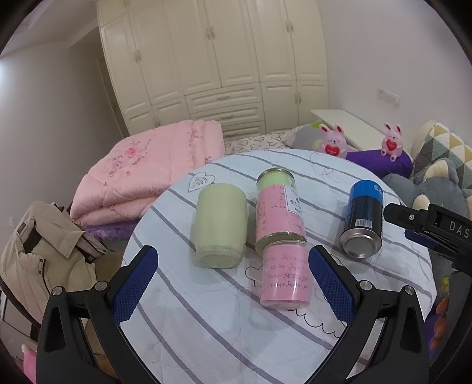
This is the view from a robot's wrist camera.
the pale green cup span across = 7.4 cm.
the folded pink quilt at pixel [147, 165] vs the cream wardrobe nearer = The folded pink quilt.
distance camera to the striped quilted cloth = 18.0 cm.
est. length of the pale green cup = 12.3 cm.
